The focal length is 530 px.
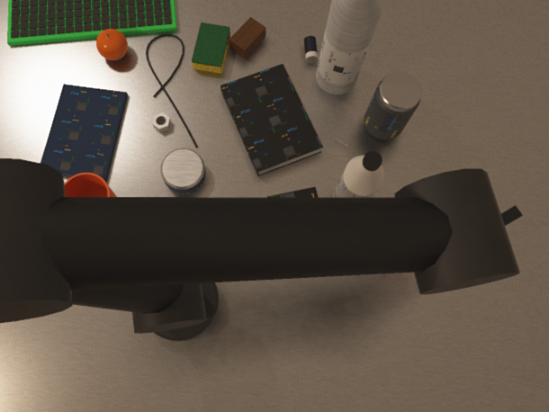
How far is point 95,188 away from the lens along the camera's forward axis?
103.4 centimetres

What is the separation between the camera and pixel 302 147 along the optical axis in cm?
105.3

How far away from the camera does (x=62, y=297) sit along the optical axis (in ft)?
1.420

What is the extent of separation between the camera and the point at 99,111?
1073mm

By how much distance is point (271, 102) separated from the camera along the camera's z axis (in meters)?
1.079

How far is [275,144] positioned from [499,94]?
0.498 metres

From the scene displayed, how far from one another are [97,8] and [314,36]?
0.476 meters

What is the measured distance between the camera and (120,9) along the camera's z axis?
3.736ft

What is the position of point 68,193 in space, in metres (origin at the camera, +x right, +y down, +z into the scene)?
(-0.383, -0.023, 0.986)

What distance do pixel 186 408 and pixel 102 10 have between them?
832 mm

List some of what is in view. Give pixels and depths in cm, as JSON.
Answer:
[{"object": "keyboard", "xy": [90, 12], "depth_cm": 113.4}, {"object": "sponge", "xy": [211, 48], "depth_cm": 110.3}, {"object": "battery", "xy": [310, 49], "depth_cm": 111.8}, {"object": "bottle", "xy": [361, 176], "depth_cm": 88.1}]

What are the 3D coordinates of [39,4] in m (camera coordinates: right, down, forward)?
(-0.510, -0.436, 1.134)

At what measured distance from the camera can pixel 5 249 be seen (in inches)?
15.95

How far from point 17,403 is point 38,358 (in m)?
0.078

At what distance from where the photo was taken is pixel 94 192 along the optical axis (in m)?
1.032
